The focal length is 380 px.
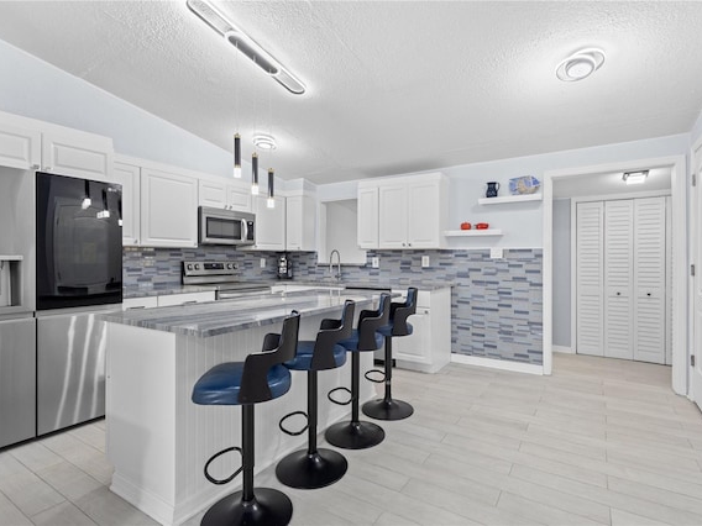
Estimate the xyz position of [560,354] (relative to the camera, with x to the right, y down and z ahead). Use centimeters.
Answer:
(271, 119, 480)

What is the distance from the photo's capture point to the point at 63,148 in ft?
9.26

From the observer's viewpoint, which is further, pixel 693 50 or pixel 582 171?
pixel 582 171

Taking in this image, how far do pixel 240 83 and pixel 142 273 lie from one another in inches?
87.2

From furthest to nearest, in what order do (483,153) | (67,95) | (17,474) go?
(483,153)
(67,95)
(17,474)

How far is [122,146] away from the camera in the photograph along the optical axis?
12.1 feet

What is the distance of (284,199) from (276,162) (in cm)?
64

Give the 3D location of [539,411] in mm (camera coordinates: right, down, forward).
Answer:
(1493, 1178, 2939)

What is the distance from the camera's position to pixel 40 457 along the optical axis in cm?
236

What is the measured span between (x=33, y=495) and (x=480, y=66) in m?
3.67

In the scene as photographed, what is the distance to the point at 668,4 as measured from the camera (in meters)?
1.97

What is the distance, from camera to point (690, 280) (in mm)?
3217

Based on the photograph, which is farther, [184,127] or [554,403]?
[184,127]

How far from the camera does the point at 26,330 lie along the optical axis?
8.34ft

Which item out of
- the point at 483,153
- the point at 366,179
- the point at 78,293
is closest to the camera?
the point at 78,293

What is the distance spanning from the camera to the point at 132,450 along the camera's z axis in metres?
1.85

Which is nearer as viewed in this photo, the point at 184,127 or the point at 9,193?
the point at 9,193

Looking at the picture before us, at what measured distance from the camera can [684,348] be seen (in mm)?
3308

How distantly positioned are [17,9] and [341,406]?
3530mm

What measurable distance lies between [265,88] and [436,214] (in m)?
2.18

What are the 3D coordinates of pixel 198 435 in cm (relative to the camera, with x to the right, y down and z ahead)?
(-71, 81, 178)

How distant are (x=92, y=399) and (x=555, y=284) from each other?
5.21 meters

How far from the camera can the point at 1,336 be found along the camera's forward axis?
8.04 ft
